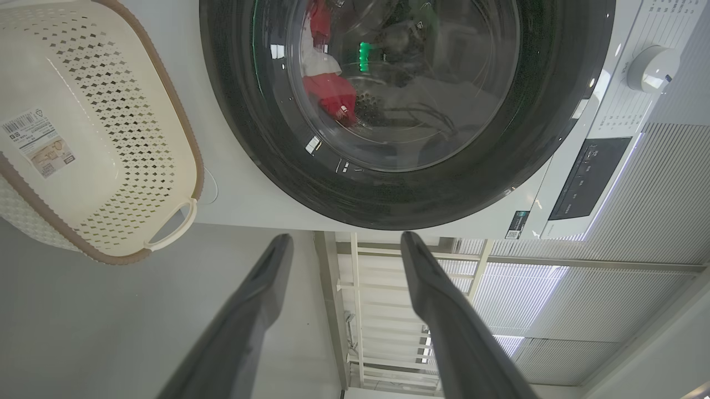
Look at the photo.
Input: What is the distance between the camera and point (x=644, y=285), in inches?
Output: 78.8
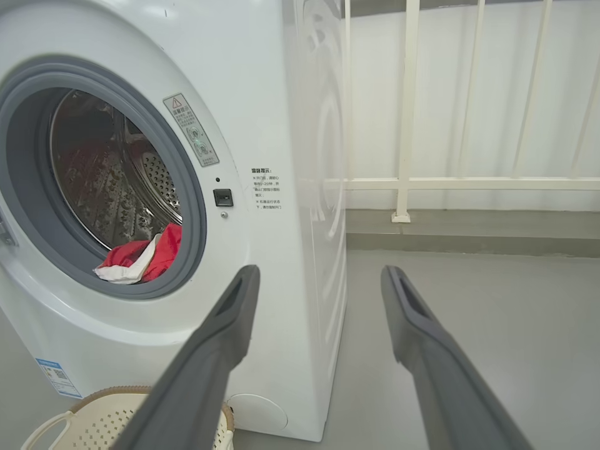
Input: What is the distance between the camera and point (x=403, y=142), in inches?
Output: 45.9
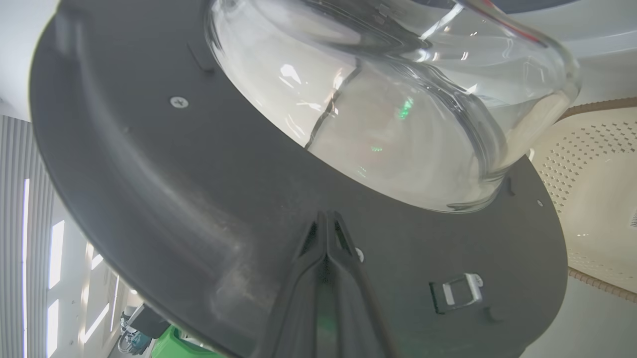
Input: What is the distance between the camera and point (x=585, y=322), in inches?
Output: 15.7
